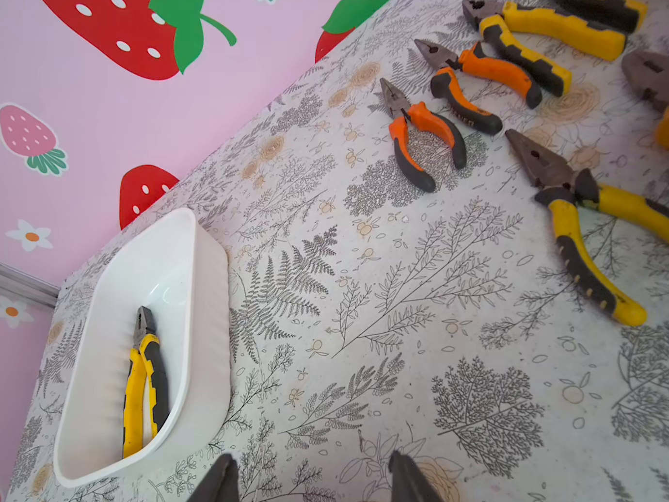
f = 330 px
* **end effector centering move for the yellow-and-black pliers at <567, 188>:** 160 mm to the right and 43 mm up
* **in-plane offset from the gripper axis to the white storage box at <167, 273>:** 196 mm to the left and 90 mm down
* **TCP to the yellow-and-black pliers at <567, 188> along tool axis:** 152 mm
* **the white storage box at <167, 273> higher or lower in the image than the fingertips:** higher
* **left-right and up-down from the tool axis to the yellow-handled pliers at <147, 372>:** 178 mm to the left and 139 mm down
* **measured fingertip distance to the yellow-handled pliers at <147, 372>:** 298 mm
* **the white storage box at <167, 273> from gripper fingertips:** 377 mm
